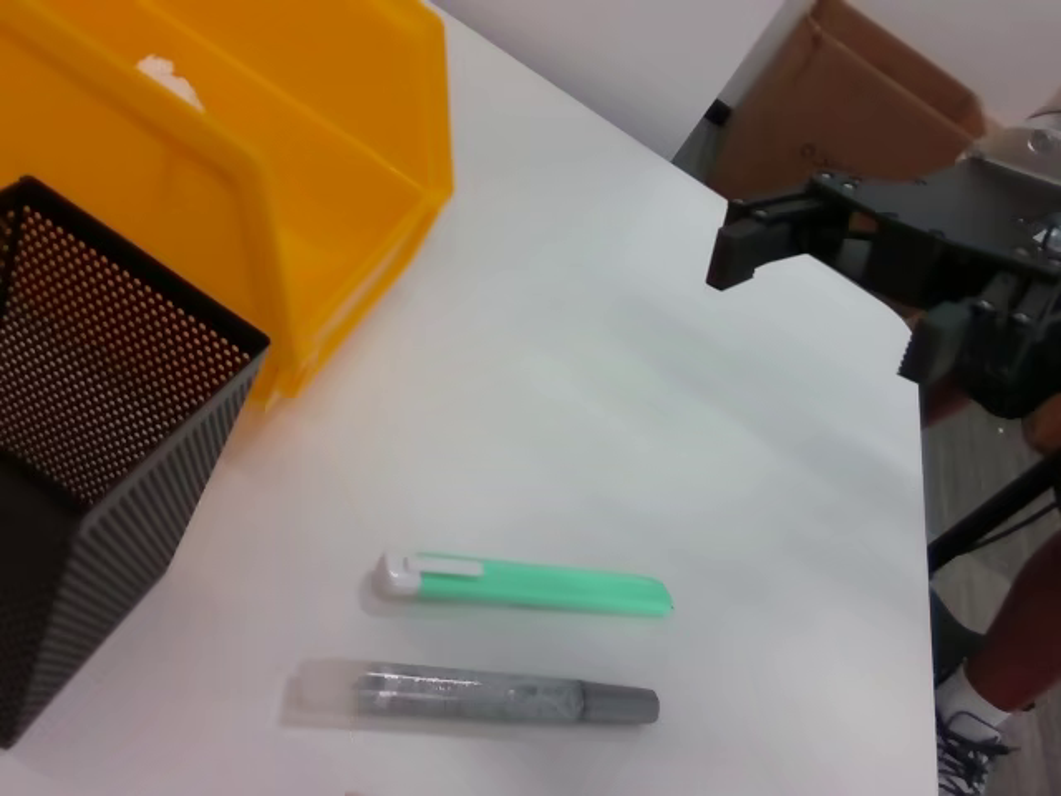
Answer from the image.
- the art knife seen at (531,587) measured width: 0.016 m
